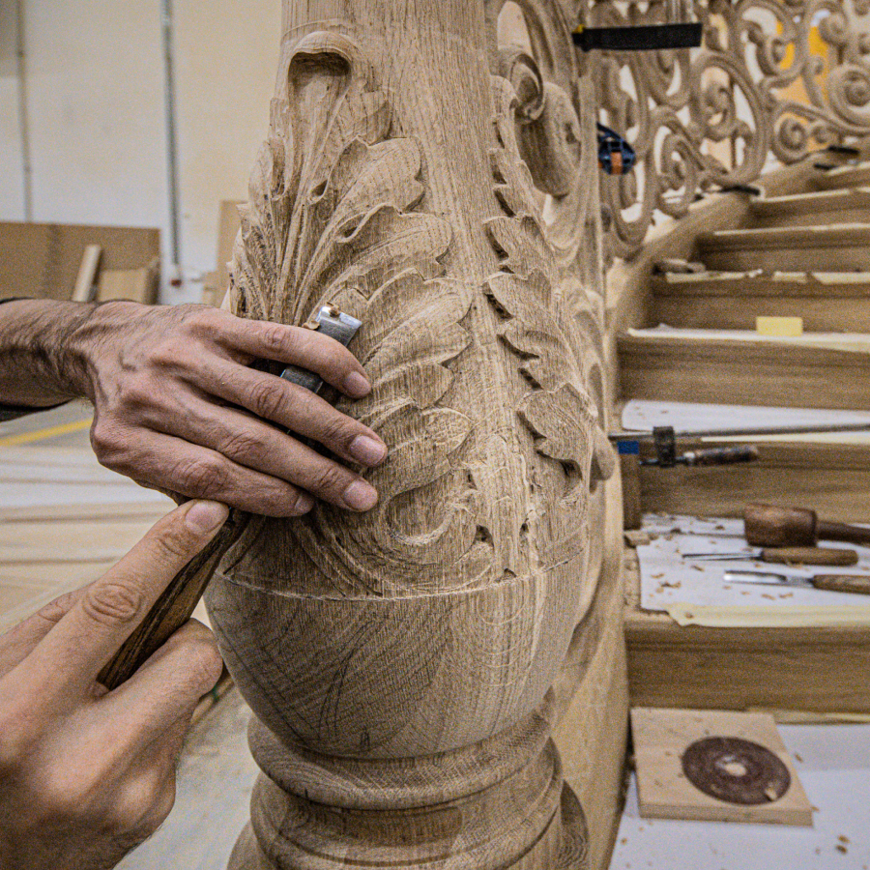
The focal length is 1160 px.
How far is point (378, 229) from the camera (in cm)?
70.4
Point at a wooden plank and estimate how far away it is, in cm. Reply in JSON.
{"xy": [716, 768], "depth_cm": 107.0}
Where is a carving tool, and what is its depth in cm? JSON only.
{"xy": [217, 549], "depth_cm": 67.7}
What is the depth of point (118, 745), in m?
0.62
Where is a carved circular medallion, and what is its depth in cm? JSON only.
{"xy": [736, 770], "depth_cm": 106.5}
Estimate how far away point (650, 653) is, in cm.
114.3
